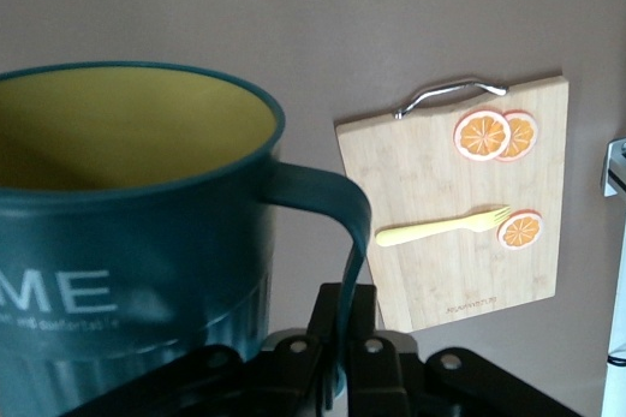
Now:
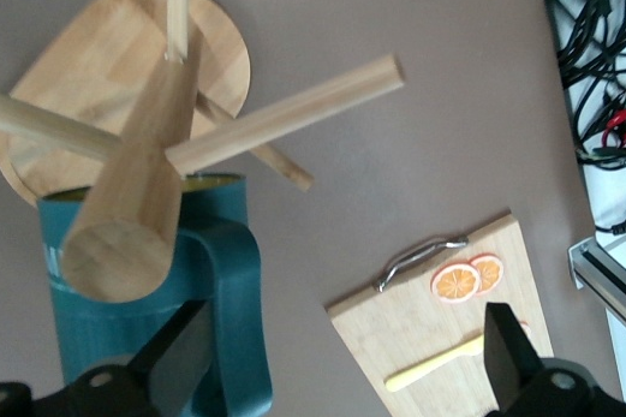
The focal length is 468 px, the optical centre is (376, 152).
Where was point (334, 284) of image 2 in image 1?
[352, 97]
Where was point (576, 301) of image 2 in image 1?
[597, 212]
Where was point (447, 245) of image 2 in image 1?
[485, 88]
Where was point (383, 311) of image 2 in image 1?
[397, 145]
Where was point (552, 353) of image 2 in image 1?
[556, 264]
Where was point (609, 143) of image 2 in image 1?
out of view
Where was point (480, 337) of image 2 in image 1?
[489, 213]
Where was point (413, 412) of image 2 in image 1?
[396, 282]
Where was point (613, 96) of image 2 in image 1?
out of view
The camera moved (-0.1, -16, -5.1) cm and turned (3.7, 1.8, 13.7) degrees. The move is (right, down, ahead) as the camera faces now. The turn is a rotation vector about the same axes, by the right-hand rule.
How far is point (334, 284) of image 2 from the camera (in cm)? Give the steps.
Same point in image 1: (352, 97)
Lens distortion: small
Without the rotation = (352, 97) rotated by (-3.7, -1.8, -13.7) degrees = (329, 136)
Shift in y = 136 - 284 = -148 px
Pixels from centre = 136 - 152 = -16 px
Depth = (focal length * move down - pixels from centre * move ahead) / shift = (468 * (-16) - (-16) * (-5.1)) / (-148) = (-7488 - 81.6) / (-148) = -7569.6 / (-148) = 51.1 cm
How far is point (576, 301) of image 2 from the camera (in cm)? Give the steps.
Same point in image 1: (597, 212)
Lens distortion: small
Without the rotation = (597, 212) rotated by (-3.7, -1.8, -13.7) degrees = (592, 189)
Shift in y = 189 - 301 = -112 px
Pixels from centre = 189 - 152 = 37 px
Depth = (focal length * move down - pixels from centre * move ahead) / shift = (468 * (-16) - 37 * (-5.1)) / (-112) = (-7488 - (-188.7)) / (-112) = -7299.3 / (-112) = 65.2 cm
